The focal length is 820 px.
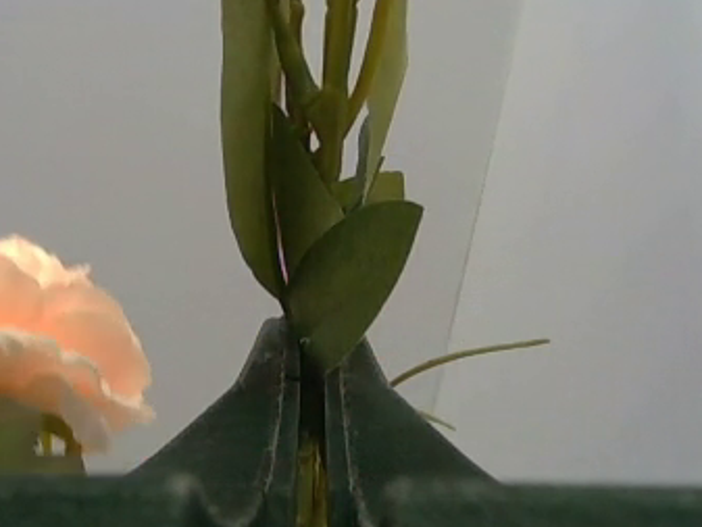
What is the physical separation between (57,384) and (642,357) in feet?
1.117

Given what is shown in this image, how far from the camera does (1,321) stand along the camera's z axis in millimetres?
160

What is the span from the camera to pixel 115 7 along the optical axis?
467mm

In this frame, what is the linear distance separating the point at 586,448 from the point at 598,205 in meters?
0.136

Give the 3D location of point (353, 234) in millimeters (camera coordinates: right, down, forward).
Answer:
(0, -4, 115)

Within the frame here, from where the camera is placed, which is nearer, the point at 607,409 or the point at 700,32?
the point at 700,32

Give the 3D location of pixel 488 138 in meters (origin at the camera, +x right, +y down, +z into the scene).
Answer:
(0.095, -0.087, 0.569)

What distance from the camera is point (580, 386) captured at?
0.470 m

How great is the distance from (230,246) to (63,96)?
5.42 inches

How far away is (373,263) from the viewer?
11.7 centimetres

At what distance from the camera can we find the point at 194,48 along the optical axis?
0.489 metres

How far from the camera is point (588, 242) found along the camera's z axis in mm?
474

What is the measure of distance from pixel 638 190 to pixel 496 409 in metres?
0.176

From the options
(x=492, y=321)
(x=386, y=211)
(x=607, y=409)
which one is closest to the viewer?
(x=386, y=211)

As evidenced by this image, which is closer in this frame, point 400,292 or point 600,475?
point 600,475

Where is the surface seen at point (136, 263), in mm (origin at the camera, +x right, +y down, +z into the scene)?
(-134, 0, 507)

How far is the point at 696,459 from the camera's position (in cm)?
39.3

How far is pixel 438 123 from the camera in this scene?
21.85 inches

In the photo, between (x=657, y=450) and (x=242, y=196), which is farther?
(x=657, y=450)

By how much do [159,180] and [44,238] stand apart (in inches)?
3.02

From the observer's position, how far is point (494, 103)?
0.563 m

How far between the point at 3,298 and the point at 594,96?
39.8 centimetres

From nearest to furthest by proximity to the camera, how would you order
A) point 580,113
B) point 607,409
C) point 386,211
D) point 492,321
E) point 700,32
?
point 386,211, point 700,32, point 607,409, point 580,113, point 492,321
